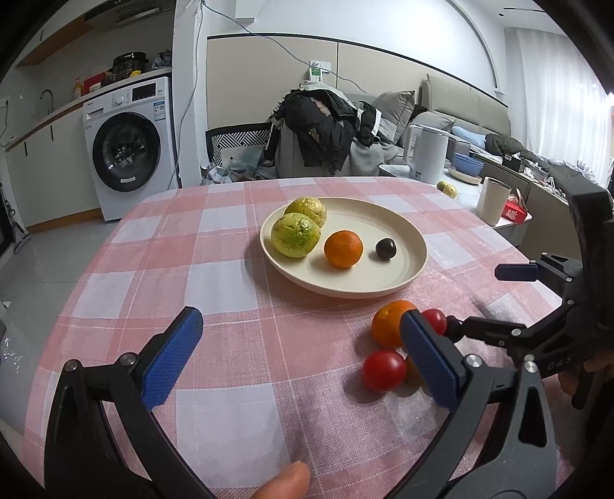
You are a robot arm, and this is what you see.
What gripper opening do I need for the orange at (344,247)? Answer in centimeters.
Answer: about 4.0 centimeters
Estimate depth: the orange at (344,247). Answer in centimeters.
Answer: about 23.7 centimeters
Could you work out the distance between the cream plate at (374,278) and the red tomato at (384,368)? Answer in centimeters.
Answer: about 11.9 centimeters
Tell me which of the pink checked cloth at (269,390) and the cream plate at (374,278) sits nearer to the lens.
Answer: the pink checked cloth
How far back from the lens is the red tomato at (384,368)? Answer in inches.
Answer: about 5.3 inches
